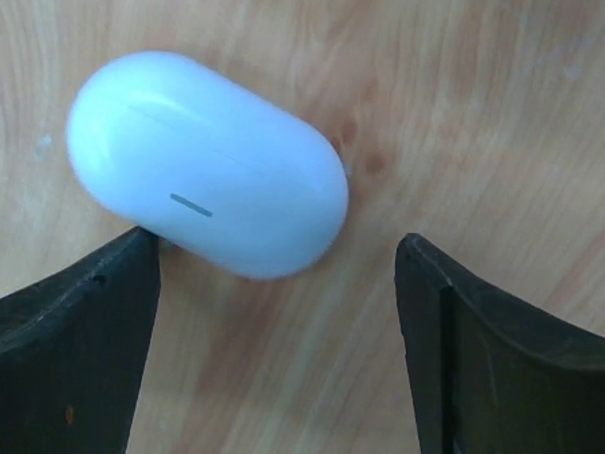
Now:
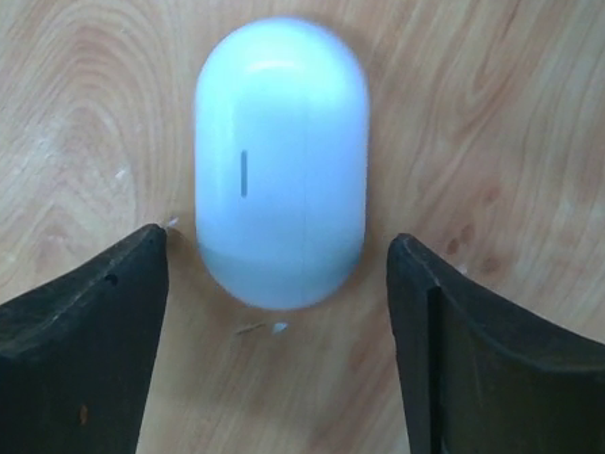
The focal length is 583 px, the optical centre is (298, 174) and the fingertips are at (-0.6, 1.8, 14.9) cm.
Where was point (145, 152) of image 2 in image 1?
[9, 69]
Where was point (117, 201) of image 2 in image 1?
out of view
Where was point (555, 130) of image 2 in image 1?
[427, 23]
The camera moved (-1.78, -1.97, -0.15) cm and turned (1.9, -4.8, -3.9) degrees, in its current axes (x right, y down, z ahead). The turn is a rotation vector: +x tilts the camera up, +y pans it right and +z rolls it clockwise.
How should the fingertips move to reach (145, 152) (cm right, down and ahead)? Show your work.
Same point in image 1: (9, 69)
Lens distortion: small
With the camera's turn undone = (9, 69) rotated by (-1.9, 4.8, 3.9) degrees = (76, 75)
Parallax in y = 75 - 152 = -77 px
Pixels from centre = 75 - 174 = -99 px
Depth = (focal length · move down - pixels from centre · move ahead) / parallax = (583 · (-1.97) - (-99) · (-0.15)) / (-77) = (-1148.51 - 14.85) / (-77) = -1163.36 / (-77) = 15.1 cm
Right of the camera = (x - centre x) · depth / focal length = (145 - 298) · 15.1 / 583 = -4.0 cm
Down from the camera = (y - centre y) · depth / focal length = (152 - 174) · 15.1 / 583 = -0.6 cm
From the fingertips = (right, down, depth) - fingertips = (-4.0, -0.6, 15.1) - (-0.6, 1.8, 14.9) = (-3.4, -2.4, 0.2) cm
Between the fingers? no
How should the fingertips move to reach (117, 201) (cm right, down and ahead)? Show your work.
Same point in image 1: out of view, so can't triangulate
Estimated depth ≈ 15.2 cm
Right of the camera = (x - centre x) · depth / focal length = (117 - 298) · 15.2 / 583 = -4.7 cm
Down from the camera = (y - centre y) · depth / focal length = (201 - 174) · 15.2 / 583 = 0.7 cm
From the fingertips = (right, down, depth) - fingertips = (-4.7, 0.7, 15.2) - (-0.6, 1.8, 14.9) = (-4.1, -1.1, 0.3) cm
Between the fingers? maybe
